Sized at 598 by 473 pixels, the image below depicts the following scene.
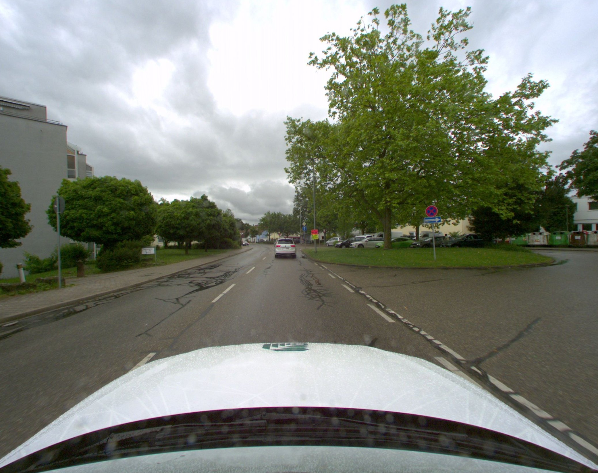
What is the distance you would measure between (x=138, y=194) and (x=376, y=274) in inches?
627

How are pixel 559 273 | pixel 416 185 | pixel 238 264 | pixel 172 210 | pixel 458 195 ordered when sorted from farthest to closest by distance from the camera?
pixel 172 210 > pixel 458 195 > pixel 238 264 > pixel 416 185 > pixel 559 273

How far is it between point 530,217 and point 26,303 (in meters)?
28.1

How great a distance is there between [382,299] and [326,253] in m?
16.2

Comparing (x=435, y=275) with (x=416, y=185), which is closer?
(x=435, y=275)

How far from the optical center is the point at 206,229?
1039 inches

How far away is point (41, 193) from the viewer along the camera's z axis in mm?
20446

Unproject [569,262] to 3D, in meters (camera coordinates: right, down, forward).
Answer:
(14.33, 1.37, 15.84)

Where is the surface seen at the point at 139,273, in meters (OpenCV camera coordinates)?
(-8.12, 1.83, 13.63)

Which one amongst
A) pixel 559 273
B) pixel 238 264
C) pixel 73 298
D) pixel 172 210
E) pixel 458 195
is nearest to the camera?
pixel 73 298

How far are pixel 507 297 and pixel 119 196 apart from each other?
19.8 meters

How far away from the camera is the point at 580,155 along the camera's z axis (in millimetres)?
28476

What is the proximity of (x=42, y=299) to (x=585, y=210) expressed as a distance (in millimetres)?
62694

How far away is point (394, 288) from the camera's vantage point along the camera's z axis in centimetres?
881

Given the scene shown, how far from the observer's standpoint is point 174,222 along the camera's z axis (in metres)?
24.1

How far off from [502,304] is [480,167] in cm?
1610

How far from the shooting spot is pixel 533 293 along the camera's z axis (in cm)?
806

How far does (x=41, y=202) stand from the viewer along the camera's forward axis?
2049 cm

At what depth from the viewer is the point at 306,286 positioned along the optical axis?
9.22 m

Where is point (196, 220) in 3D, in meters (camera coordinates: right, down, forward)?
(-9.41, -1.40, 24.78)

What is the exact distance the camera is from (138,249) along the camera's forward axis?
15776 mm

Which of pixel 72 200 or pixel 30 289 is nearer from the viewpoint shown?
pixel 30 289

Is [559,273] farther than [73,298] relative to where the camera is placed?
Yes
